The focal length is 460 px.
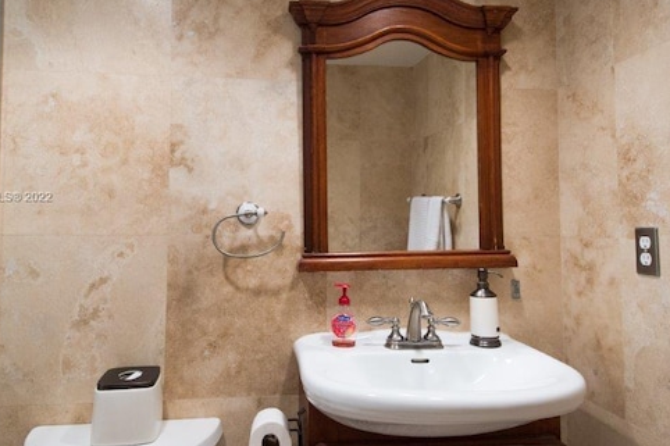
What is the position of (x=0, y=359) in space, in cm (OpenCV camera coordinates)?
(-99, 40, 136)

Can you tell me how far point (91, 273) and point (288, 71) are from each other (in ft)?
2.89

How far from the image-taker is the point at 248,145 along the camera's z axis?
1456mm

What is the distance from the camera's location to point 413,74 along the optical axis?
1487 mm

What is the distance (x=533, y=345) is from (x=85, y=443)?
140 centimetres

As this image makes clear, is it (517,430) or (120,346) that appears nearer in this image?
(517,430)

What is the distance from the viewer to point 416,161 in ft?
4.83

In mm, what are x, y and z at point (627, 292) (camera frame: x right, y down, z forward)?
(817, 191, 1343)

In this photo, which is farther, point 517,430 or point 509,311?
point 509,311

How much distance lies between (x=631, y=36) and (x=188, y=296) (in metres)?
1.48

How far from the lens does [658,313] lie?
1.24m

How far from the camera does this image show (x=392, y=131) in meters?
1.45

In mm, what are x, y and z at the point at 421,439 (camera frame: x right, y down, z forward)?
(199, 500, 1111)

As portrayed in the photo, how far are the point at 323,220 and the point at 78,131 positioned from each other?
80cm

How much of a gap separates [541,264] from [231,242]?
3.41 feet

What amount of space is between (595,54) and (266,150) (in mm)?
1057

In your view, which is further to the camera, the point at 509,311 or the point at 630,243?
the point at 509,311

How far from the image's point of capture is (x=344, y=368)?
126 cm

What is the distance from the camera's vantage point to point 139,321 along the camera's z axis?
1.42 m

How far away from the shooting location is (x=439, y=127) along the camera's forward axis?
1.49 meters

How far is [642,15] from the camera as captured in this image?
124 cm
